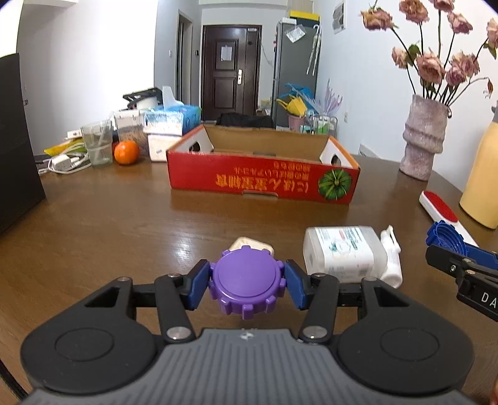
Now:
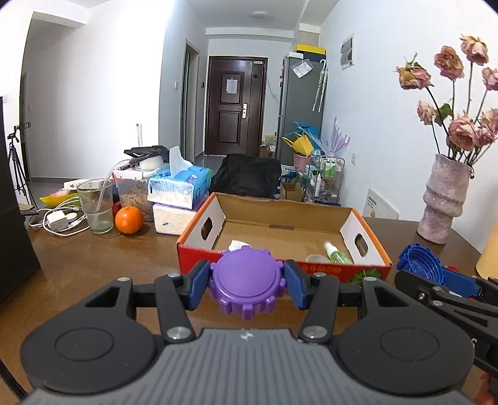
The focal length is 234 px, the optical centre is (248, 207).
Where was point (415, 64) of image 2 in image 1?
[377, 8]
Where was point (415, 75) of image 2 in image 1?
[376, 16]
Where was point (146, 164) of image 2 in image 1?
[142, 105]
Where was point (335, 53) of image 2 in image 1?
[328, 18]
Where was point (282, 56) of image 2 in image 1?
[276, 23]
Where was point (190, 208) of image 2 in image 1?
[180, 135]
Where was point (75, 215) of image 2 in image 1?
[78, 158]
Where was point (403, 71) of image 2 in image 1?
[366, 14]
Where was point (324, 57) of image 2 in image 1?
[317, 22]
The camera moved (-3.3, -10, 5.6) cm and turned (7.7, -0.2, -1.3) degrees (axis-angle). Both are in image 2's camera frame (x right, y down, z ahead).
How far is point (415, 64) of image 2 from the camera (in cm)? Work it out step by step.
Same point in image 1: (377, 8)
Lens distortion: too large to triangulate
Depth by eye ≈ 29.6 cm
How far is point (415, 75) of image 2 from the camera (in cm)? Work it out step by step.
Same point in image 1: (376, 16)
Lens distortion: too large to triangulate
Depth by eye ≈ 28.9 cm
